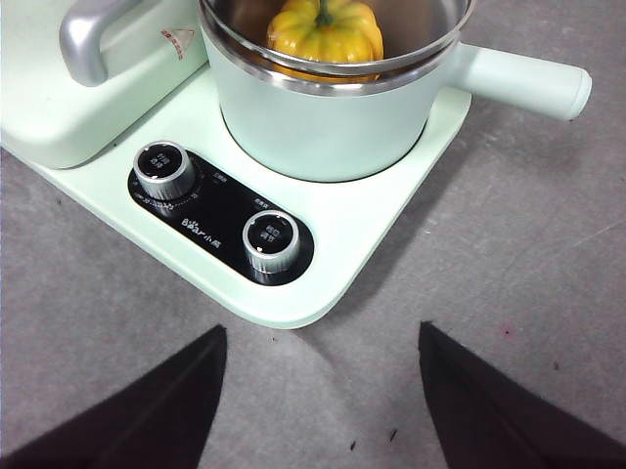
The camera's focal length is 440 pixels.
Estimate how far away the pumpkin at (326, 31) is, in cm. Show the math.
True span ≈ 7.6 cm
Edge pixels: (267, 31), (380, 31)
Span in pixels = 380 − 267 = 113 px
Depth = focal length × true span ÷ span in pixels = 440 × 7.6 ÷ 113 = 29.6 cm
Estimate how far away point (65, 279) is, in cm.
31.3
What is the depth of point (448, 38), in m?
0.233
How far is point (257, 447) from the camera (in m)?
0.270
